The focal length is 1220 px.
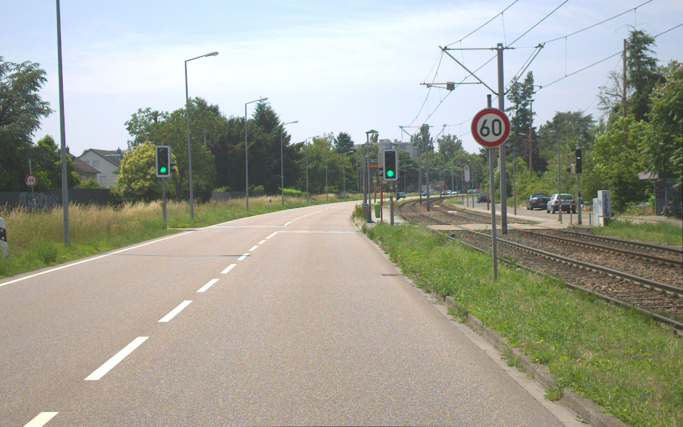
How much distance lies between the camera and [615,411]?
7.75m

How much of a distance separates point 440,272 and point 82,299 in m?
6.11

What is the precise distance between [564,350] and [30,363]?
459 cm

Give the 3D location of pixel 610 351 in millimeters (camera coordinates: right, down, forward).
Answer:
(2363, 1229, 10608)

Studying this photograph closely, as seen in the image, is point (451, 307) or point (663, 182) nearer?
point (451, 307)

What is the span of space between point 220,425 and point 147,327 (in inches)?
231

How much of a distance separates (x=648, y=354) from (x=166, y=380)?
407 cm

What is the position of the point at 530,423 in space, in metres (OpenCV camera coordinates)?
(1.22, 1.36, 7.79)

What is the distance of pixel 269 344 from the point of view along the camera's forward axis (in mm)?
11823

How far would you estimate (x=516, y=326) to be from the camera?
1199 centimetres

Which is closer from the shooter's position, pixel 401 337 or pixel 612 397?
pixel 612 397

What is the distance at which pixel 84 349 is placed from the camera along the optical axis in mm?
11578

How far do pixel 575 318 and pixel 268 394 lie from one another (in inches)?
183

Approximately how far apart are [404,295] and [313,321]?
3.82 meters

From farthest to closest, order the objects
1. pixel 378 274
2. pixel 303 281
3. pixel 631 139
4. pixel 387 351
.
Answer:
pixel 631 139, pixel 378 274, pixel 303 281, pixel 387 351

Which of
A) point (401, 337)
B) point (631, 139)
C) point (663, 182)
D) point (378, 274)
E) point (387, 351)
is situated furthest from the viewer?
point (631, 139)

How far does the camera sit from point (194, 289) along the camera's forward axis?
61.2 feet

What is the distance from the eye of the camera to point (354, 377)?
32.3 ft

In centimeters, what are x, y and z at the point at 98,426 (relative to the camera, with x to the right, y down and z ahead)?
(-153, 137, 776)

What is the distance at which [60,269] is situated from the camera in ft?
77.4

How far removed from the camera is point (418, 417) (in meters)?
8.02

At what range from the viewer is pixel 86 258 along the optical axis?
2698 centimetres

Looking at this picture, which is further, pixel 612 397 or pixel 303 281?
pixel 303 281
